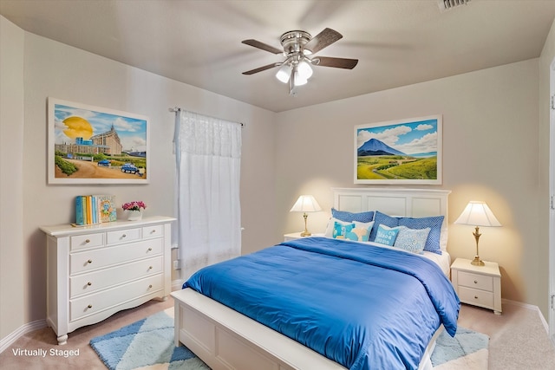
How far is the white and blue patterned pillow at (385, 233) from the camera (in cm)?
308.0
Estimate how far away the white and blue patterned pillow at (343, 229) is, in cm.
340.6
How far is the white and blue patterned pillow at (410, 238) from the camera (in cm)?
292.8
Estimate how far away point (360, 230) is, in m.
3.26
